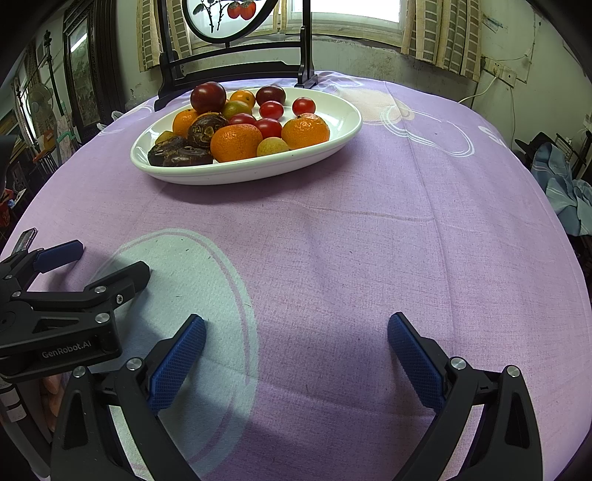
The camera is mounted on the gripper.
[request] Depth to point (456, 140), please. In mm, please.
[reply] The camera is 241 millimeters from point (456, 140).
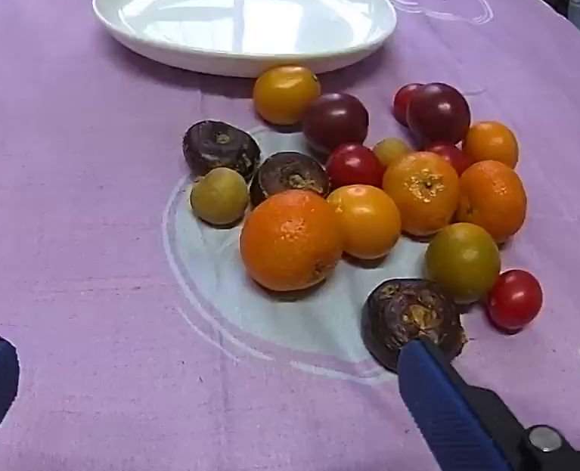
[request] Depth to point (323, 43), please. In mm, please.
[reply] The camera is 362 millimeters from point (323, 43).
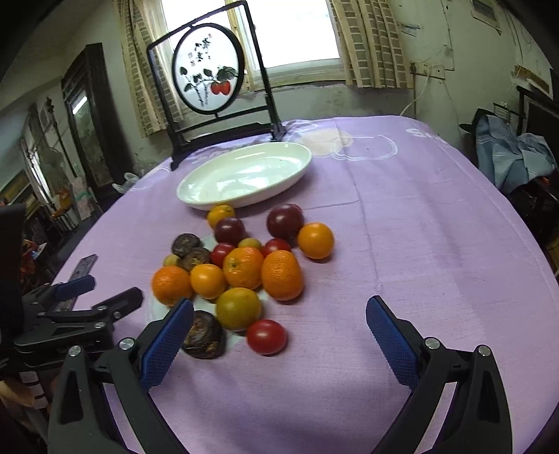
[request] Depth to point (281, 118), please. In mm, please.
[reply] The camera is 1104 millimeters from point (281, 118).
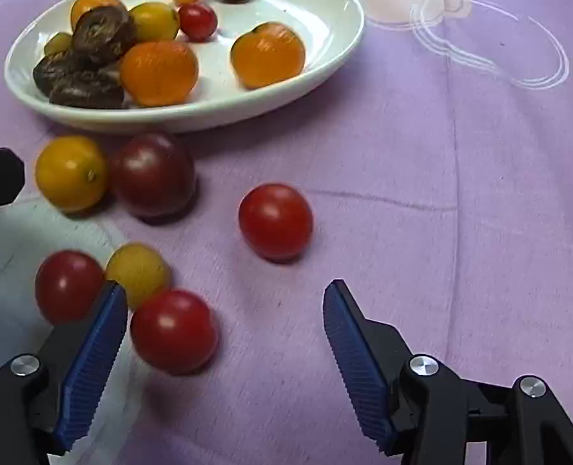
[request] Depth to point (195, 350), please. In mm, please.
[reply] The camera is 126 millimeters from point (195, 350).
